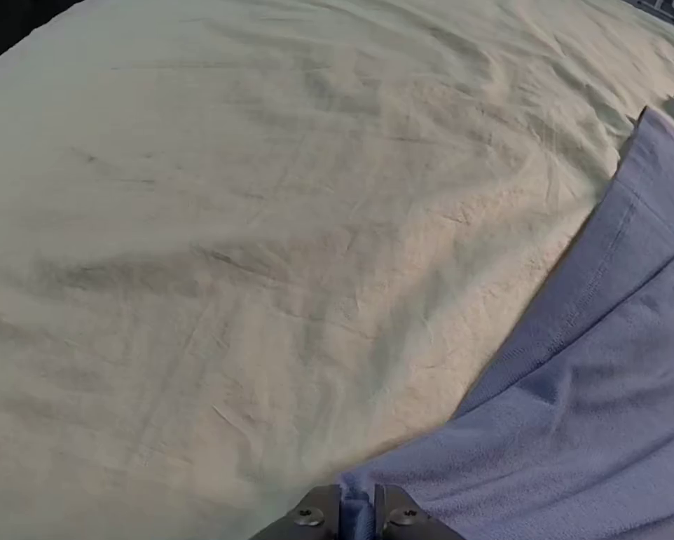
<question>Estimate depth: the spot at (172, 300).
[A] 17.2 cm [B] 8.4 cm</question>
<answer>[A] 17.2 cm</answer>
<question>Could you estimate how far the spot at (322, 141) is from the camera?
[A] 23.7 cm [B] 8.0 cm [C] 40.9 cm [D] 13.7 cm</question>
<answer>[A] 23.7 cm</answer>
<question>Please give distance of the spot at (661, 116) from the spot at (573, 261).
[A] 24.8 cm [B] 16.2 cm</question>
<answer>[A] 24.8 cm</answer>
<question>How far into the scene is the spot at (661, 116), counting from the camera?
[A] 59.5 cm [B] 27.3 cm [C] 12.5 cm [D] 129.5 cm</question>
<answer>[B] 27.3 cm</answer>
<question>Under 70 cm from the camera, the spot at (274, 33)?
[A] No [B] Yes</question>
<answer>[B] Yes</answer>
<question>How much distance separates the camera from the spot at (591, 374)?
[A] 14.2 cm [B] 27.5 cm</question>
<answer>[A] 14.2 cm</answer>
